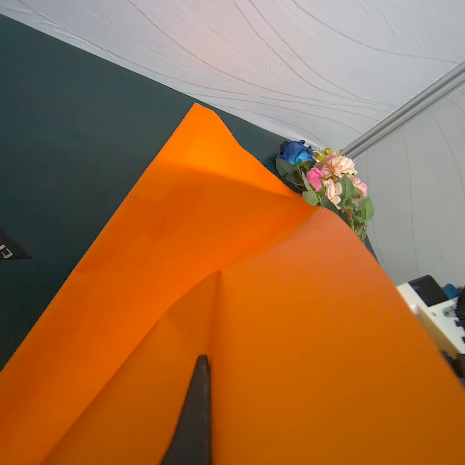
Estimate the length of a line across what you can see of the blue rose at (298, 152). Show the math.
Actual size ~ 6.8 cm
Edges: (279, 152), (312, 152)
Apparent size = 312 - 279 = 33 px
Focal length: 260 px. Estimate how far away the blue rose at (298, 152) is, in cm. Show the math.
Depth = focal length * actual size / apparent size = 260 * 6.8 / 33 = 53.6 cm
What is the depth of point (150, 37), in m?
0.408
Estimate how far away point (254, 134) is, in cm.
56.8
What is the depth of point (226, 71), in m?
0.476
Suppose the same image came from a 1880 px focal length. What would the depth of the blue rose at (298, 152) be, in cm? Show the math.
Depth = focal length * actual size / apparent size = 1880 * 6.8 / 33 = 387.4 cm
